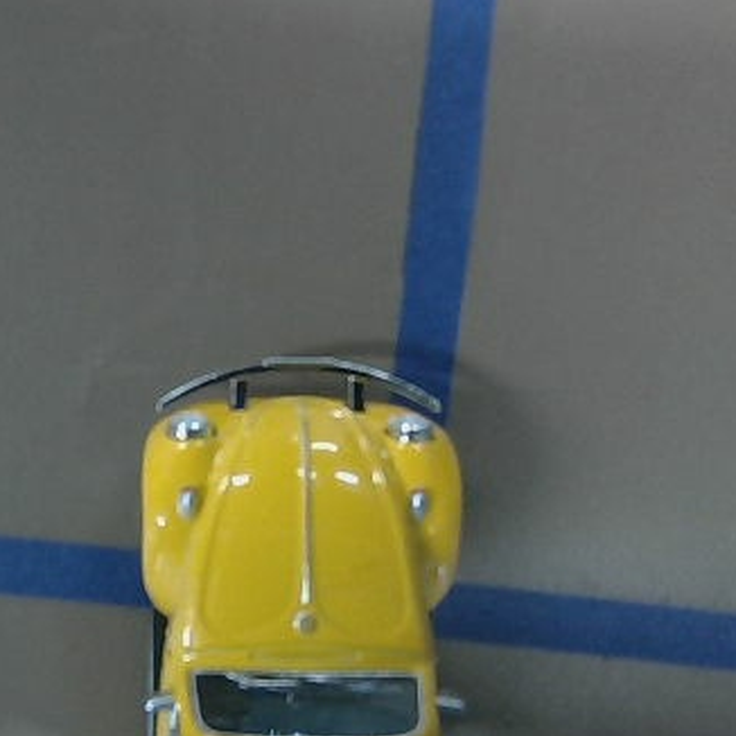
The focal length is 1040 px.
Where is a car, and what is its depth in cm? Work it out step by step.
Position in the image: (301, 509)
Opposite edges: (156, 678), (436, 678)
Apparent size = 436 − 156 = 280 px
Actual size ≈ 3.8 cm
Distance = focal length × actual size / apparent size = 1040 × 3.8 / 280 = 14.1 cm
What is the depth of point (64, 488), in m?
0.18
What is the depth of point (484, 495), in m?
0.18
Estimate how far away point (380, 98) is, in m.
0.17
